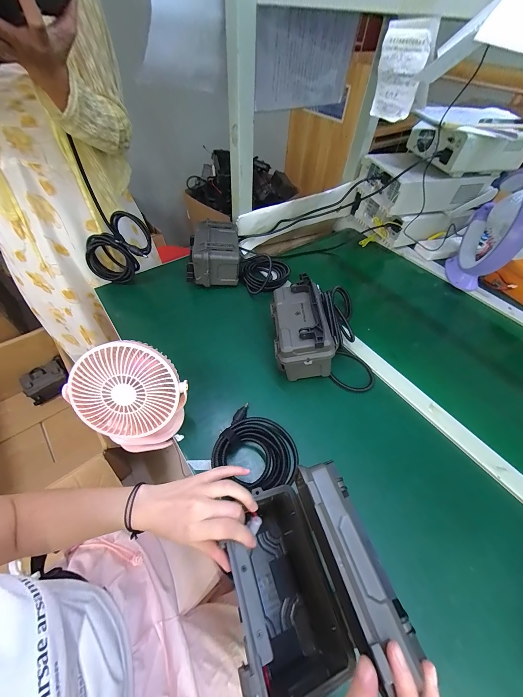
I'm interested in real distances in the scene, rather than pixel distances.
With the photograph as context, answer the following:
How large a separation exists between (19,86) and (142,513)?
0.75 meters

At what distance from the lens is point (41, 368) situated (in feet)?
4.06

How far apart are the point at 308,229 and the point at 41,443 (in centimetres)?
142.5

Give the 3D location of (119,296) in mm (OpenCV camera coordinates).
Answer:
(-375, -138, 705)

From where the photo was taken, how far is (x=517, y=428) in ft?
2.69

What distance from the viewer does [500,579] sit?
1.199 feet

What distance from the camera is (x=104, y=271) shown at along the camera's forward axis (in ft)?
2.25

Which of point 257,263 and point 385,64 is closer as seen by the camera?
point 385,64

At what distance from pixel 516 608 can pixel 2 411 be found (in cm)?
169.0

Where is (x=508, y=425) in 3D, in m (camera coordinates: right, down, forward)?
(0.773, 0.240, 0.834)

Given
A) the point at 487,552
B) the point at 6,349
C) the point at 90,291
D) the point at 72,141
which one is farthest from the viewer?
the point at 6,349

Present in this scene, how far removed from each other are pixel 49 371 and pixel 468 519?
1.54 meters

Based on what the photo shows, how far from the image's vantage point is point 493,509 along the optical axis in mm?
411

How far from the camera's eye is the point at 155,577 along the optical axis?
1.473 ft

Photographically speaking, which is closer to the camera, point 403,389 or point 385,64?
point 385,64

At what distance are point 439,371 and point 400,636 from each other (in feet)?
2.98

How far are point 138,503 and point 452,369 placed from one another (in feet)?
3.31

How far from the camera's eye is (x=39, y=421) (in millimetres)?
1189

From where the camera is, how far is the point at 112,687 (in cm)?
31.2

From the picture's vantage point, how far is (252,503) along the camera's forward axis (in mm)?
325

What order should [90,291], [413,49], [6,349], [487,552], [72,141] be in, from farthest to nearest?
[6,349] > [90,291] > [72,141] > [487,552] > [413,49]

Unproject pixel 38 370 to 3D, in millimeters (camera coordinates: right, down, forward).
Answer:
(-1031, 101, 1234)

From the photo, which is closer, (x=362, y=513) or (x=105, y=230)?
(x=362, y=513)
